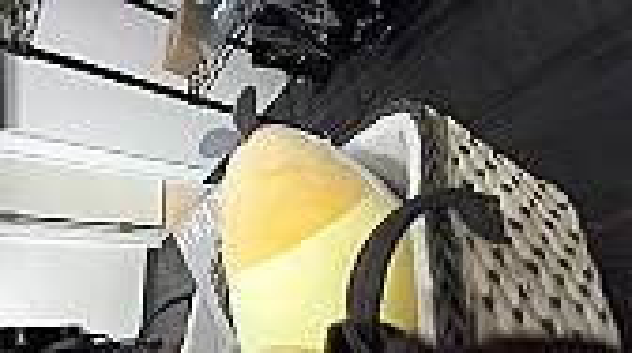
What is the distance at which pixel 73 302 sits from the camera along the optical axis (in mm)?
2394

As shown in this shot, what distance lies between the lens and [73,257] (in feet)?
8.170

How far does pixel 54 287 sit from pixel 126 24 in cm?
228.4

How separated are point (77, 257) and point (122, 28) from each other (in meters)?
2.219

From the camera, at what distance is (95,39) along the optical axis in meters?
0.976

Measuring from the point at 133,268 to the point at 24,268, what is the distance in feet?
2.288

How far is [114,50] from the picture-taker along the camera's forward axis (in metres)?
1.018

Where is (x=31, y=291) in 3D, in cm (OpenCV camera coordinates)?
(-193.9, 78.9, 229.8)

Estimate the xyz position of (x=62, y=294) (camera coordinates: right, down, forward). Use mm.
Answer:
(-1785, 843, 2378)

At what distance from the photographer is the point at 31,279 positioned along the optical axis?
2.320 metres

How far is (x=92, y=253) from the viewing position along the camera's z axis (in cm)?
255.9

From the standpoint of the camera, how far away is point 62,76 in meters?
1.131

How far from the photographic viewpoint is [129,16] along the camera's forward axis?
947mm

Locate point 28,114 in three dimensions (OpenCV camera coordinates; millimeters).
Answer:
(-1039, -243, 1215)

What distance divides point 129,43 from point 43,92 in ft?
1.412

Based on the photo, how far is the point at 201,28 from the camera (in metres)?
0.734
